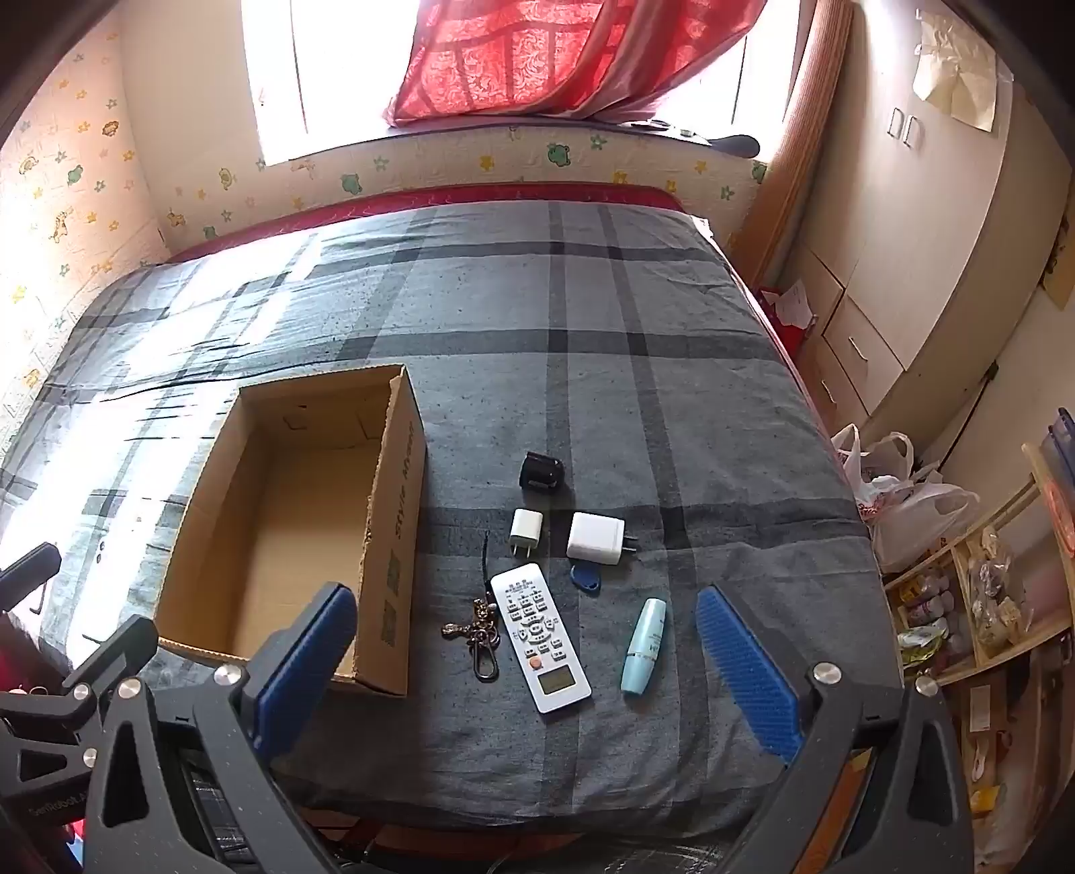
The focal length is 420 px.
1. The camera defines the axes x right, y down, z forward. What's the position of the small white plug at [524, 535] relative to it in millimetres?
(-6, 64, 385)
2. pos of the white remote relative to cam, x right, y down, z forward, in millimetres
(17, 166, 319)
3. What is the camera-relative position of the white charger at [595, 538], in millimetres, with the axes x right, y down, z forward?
(61, 67, 379)
